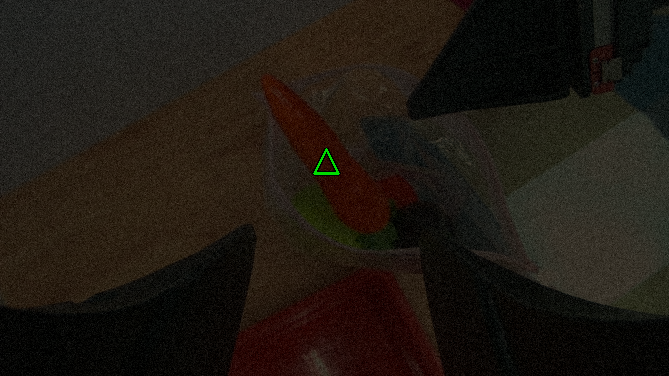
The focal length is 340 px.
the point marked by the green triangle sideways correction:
0.7 cm to the left
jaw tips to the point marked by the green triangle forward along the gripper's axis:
5.4 cm
